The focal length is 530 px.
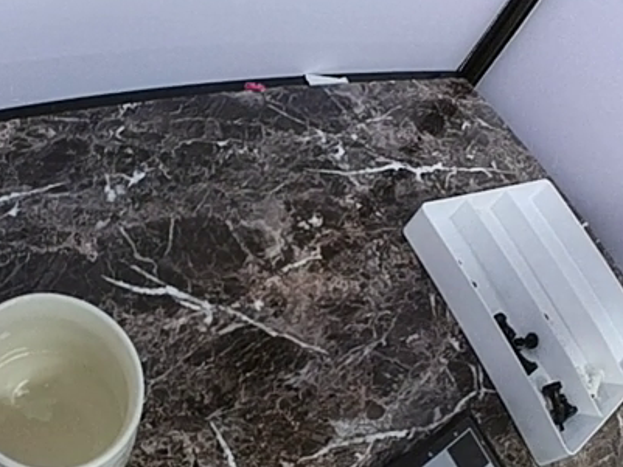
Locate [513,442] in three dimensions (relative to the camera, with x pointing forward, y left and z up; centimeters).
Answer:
(41.7, -17.9, -17.8)

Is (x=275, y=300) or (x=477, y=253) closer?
(x=275, y=300)

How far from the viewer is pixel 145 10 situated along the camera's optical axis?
425mm

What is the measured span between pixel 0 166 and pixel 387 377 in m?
0.342

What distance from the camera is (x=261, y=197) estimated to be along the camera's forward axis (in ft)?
1.502

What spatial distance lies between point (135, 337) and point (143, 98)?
0.796ft

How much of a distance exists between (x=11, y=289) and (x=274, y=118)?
1.022 feet

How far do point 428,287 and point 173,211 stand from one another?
0.777ft

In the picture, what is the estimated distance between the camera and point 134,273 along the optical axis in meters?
0.360

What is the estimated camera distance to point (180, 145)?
0.453 metres

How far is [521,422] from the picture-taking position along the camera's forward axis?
1.390 ft

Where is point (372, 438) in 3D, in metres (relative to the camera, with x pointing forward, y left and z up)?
(0.364, -0.046, -0.146)

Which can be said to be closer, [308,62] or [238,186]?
[238,186]

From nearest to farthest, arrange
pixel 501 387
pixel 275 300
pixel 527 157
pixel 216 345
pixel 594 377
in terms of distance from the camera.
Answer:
1. pixel 216 345
2. pixel 275 300
3. pixel 501 387
4. pixel 594 377
5. pixel 527 157

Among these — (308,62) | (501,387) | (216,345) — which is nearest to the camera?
(216,345)

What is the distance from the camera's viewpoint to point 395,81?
69.9cm

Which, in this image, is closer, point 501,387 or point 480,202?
point 501,387

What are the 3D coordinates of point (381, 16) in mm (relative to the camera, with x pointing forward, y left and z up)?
(627, -93, 269)

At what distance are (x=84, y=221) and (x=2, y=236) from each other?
0.206ft

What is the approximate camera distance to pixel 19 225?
0.338m

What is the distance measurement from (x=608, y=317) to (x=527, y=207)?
16.8 cm

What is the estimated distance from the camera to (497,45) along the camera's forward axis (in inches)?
31.68

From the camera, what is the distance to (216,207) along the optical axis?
43.0 cm
